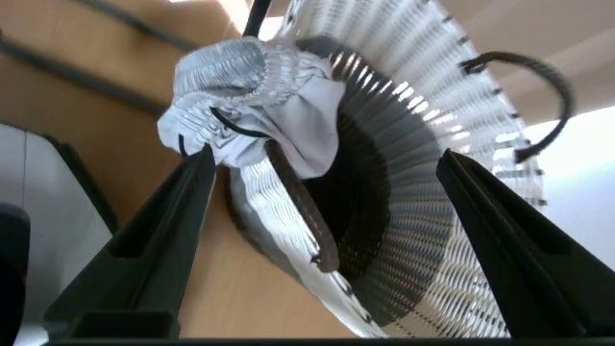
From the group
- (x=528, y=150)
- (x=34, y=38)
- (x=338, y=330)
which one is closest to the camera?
(x=528, y=150)

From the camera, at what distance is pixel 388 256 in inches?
24.07

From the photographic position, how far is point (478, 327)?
412 millimetres

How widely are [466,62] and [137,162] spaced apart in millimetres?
628

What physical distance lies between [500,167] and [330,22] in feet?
1.056

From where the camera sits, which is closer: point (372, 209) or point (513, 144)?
point (513, 144)

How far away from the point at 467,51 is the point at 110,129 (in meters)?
0.660

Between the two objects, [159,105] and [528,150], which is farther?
[159,105]

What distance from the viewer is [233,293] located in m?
0.697

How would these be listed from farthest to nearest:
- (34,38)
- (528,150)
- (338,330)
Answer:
(338,330) → (34,38) → (528,150)

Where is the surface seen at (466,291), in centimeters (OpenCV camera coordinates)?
(23.1, 17.0, 45.0)

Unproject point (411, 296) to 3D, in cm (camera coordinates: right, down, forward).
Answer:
(17.5, 20.4, 52.0)

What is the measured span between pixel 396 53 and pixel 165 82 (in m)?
0.489

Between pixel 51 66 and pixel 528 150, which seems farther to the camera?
pixel 51 66

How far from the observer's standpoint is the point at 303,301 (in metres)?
0.753

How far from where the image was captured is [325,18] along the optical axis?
44.6 centimetres

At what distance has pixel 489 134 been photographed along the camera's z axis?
456mm

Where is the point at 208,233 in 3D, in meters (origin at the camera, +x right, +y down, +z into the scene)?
(-0.217, 0.129, 0.686)

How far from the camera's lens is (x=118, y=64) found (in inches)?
25.40

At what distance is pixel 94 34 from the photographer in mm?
631

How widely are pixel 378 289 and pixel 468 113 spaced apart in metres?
0.345

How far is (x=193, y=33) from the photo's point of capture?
70.1 centimetres

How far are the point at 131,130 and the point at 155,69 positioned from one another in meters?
0.141
